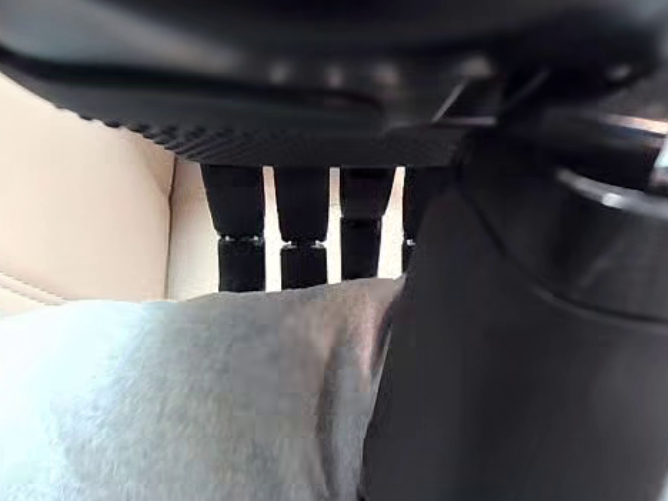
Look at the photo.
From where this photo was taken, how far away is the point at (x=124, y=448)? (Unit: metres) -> 0.082
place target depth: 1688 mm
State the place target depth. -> 1688 mm
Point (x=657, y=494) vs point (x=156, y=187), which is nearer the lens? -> point (x=657, y=494)
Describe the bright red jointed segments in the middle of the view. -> The jointed segments in the middle are black, not red.
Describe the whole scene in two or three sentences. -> Glossy and matte black hardware fills the top and right of the view, with a row of black jointed segments hanging below it. A light grey, fabric-like item lies across the bottom left. Behind them is a smooth cream surface with visible seams.
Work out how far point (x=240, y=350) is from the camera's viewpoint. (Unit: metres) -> 0.092
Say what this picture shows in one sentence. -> A close-up view past black robotic hardware with finger-like segments, over a soft light grey item and a cream-coloured surface.
